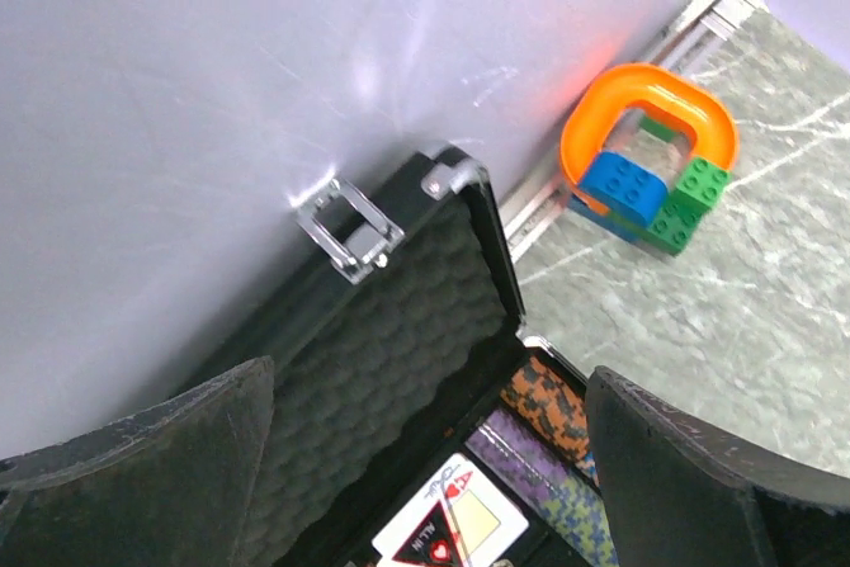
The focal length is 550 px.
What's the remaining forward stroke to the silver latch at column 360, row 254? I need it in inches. 2.5 inches from the fingertips.
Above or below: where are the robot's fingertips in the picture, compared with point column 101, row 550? The robot's fingertips appear above point column 101, row 550 in the picture.
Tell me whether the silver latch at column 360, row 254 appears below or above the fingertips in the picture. The silver latch at column 360, row 254 appears above the fingertips in the picture.
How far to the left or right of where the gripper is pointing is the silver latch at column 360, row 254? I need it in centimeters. 2.8 centimeters to the left, approximately.
